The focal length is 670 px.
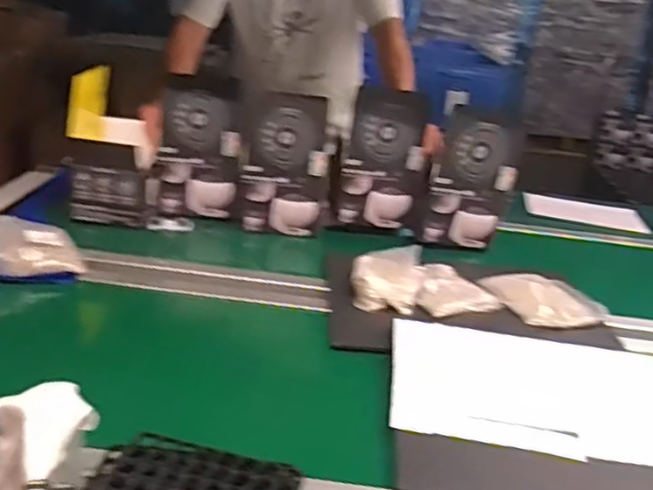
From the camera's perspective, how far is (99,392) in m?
1.39

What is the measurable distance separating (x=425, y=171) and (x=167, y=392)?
707mm

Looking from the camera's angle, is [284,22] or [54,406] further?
[284,22]

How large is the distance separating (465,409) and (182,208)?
77.1cm

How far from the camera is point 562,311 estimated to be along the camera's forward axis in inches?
45.43

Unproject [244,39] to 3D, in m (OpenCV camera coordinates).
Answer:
(-0.207, -0.519, 1.688)

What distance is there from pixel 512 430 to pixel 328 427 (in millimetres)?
573

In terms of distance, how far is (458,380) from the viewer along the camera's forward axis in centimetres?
94.2

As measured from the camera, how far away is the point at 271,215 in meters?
1.38

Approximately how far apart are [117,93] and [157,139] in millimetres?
1481

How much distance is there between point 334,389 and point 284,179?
43.8cm

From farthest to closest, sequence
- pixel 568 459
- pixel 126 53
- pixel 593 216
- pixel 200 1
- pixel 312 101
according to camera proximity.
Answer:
pixel 126 53
pixel 593 216
pixel 200 1
pixel 312 101
pixel 568 459

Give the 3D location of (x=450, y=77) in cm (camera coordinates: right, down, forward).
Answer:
(52.4, -71.1, 283.9)

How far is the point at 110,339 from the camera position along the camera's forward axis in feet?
4.57

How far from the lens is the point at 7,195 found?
146.8 cm

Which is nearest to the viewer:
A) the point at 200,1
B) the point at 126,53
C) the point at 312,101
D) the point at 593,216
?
the point at 312,101

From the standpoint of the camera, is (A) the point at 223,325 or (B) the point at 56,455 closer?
(B) the point at 56,455

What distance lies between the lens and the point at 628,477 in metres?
0.81

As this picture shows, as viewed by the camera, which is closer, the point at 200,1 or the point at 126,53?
the point at 200,1

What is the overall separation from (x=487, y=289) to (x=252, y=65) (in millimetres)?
878

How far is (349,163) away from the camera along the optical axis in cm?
139.0

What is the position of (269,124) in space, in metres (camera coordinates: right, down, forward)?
(-0.116, -0.243, 1.351)

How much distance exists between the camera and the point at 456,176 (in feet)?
4.45
